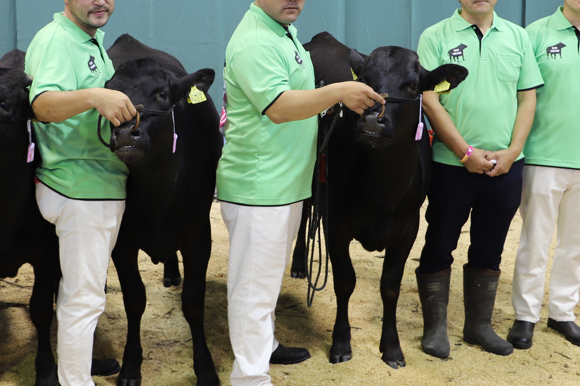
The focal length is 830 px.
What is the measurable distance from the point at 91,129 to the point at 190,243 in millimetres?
873

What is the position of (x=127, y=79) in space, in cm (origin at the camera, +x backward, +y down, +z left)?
(-322, -45, 64)

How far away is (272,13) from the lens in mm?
3370

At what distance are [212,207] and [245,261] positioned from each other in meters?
3.33

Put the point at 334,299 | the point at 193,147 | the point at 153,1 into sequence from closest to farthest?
1. the point at 193,147
2. the point at 334,299
3. the point at 153,1

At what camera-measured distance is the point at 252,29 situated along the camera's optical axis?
332 cm

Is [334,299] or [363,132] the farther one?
[334,299]

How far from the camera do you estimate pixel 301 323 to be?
4.65 m

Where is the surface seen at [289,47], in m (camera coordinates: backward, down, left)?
(-3.39, -0.60, 0.00)

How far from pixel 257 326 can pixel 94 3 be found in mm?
1492

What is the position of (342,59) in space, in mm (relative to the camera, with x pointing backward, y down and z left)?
(-4845, -786, -306)

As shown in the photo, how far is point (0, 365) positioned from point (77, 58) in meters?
1.70

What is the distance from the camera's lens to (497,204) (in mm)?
4100

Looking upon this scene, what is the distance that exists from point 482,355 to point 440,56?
151cm

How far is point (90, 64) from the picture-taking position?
3191 millimetres

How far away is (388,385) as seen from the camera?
3.97 m

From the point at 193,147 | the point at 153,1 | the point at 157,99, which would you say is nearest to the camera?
the point at 157,99

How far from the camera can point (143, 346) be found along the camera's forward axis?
4.26 meters

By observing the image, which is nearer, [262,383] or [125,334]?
[262,383]

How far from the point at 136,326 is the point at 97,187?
3.16 ft

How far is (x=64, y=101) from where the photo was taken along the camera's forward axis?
9.45ft

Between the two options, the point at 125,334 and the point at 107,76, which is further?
the point at 125,334

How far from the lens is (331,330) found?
4.56 metres
